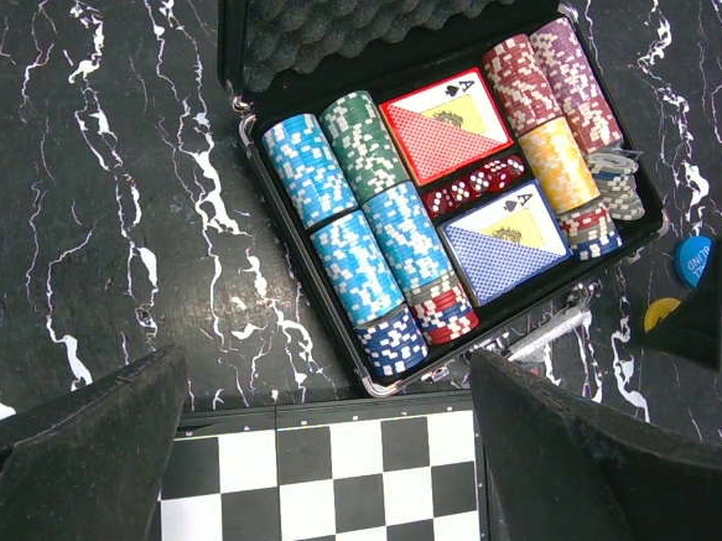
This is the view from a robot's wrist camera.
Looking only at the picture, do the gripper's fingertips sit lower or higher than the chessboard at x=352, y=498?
The gripper's fingertips are higher in the picture.
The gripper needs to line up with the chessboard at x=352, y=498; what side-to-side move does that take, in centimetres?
That's 1.4 cm right.
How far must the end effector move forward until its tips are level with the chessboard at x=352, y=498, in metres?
I'd say 0.024 m.
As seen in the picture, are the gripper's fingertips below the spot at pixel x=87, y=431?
No.
